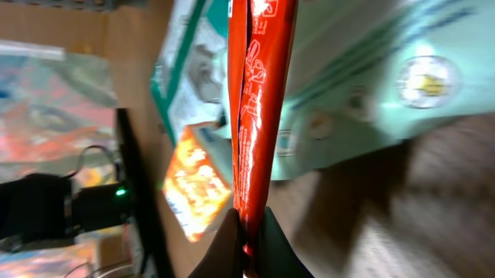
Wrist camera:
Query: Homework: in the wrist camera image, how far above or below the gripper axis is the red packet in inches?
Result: 2.8 in up
